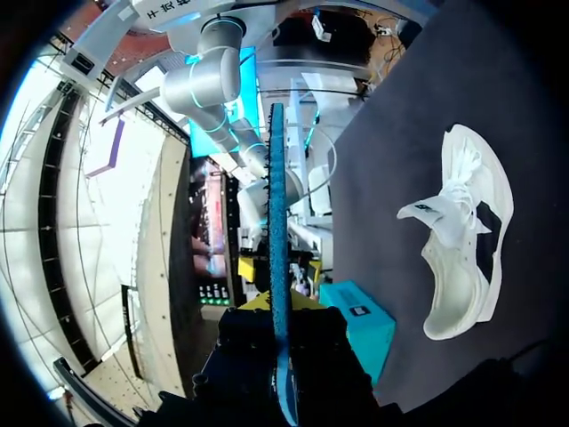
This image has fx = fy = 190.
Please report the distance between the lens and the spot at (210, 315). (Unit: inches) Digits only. 260.3
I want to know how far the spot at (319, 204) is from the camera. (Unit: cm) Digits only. 147.7
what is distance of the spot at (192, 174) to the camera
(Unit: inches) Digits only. 259.1
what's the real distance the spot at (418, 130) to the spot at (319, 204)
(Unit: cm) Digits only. 119.5
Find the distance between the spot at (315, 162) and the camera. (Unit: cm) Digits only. 460.5
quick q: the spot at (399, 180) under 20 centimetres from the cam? No
